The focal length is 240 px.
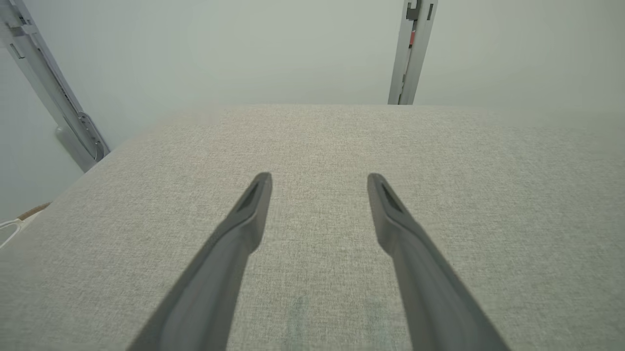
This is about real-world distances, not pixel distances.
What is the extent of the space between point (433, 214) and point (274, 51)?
58.3 cm

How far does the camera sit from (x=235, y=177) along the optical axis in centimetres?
25.7

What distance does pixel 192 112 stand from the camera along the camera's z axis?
41.7 cm

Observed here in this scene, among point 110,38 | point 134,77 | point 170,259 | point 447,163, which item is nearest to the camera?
point 170,259

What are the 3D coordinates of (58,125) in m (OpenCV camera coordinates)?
(-0.724, -0.123, 0.642)

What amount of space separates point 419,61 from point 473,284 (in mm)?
623

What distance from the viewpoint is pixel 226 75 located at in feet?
2.191

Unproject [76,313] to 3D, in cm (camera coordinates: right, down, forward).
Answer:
(-16.7, 10.3, 15.7)

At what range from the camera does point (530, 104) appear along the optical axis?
69.5 cm

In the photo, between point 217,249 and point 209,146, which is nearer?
point 217,249

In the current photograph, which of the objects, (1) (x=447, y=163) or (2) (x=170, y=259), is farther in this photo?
(1) (x=447, y=163)

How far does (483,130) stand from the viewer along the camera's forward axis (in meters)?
0.323

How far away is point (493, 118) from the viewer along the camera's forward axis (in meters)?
0.357

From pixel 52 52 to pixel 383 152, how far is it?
0.948m

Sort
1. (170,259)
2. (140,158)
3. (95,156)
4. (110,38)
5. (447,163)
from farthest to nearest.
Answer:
1. (95,156)
2. (110,38)
3. (140,158)
4. (447,163)
5. (170,259)

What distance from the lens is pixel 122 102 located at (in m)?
0.724

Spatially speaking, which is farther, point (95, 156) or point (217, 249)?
point (95, 156)

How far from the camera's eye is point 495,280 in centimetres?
16.7

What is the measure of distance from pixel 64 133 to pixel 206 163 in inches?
27.47

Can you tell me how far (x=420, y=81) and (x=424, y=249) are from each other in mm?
711

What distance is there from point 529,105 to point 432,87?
31.2cm

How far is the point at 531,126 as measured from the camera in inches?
13.05

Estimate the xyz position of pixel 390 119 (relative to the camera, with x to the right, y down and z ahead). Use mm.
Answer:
(116, -74, 356)
